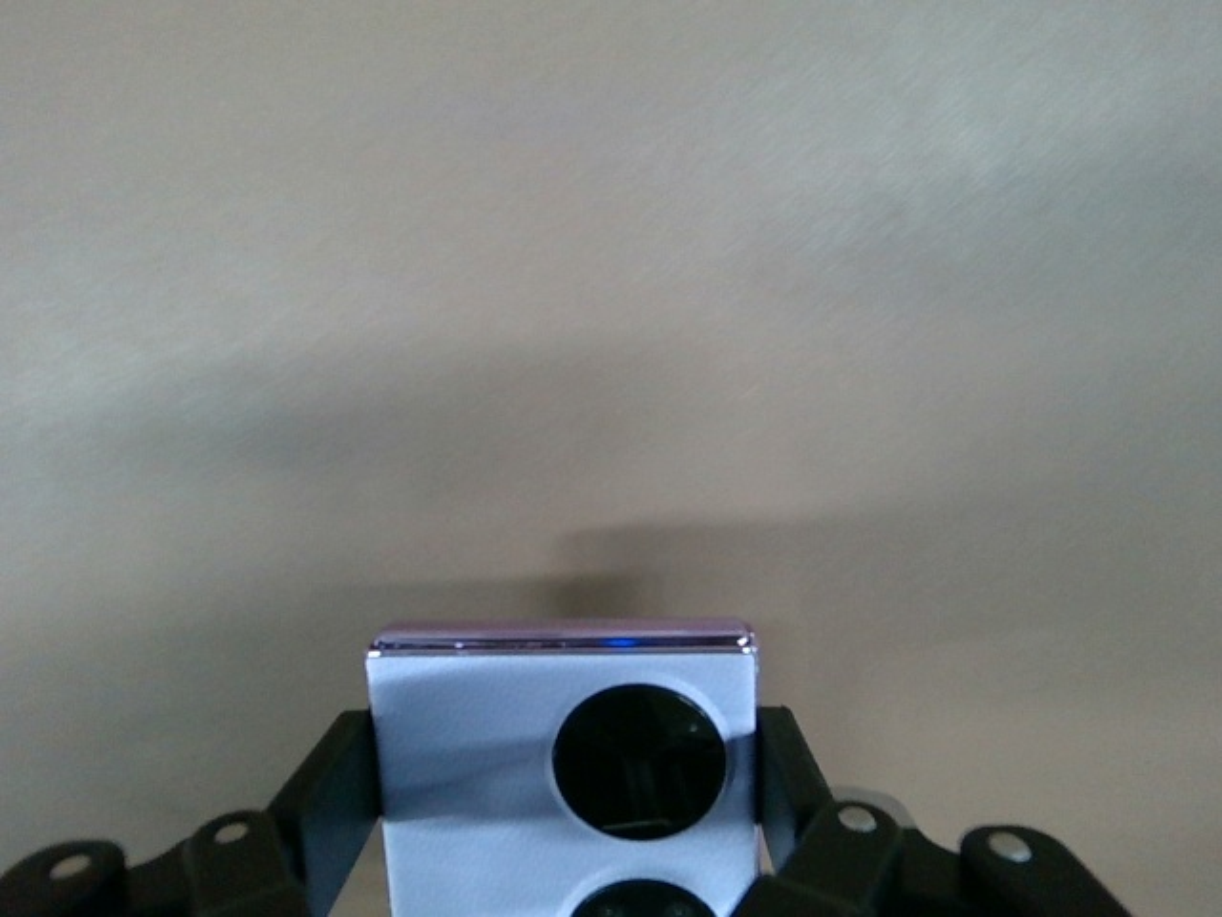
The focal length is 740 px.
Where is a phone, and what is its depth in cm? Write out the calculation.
Pixel: (562, 757)
Endpoints: (380, 767), (753, 767)
Apparent size = 753 - 380 = 373 px
Actual size ≈ 6.9 cm
Depth = focal length × actual size / apparent size = 740 × 6.9 / 373 = 13.7 cm
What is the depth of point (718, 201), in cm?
17.9
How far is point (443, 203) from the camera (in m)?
0.18
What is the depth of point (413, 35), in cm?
17.2
